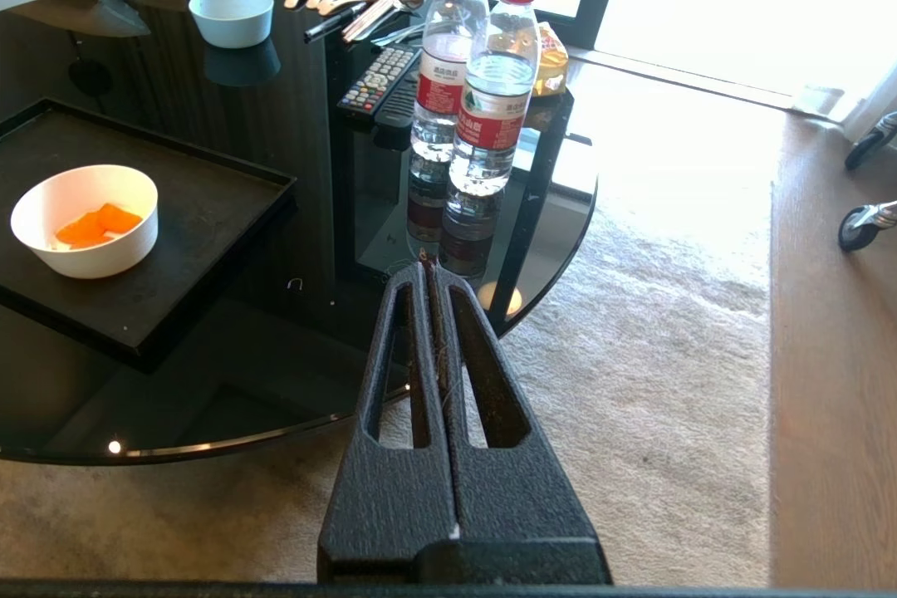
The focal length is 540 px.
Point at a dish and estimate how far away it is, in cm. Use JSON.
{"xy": [85, 220], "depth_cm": 51.2}
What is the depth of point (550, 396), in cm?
92.0
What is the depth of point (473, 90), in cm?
49.4
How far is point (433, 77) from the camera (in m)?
0.54
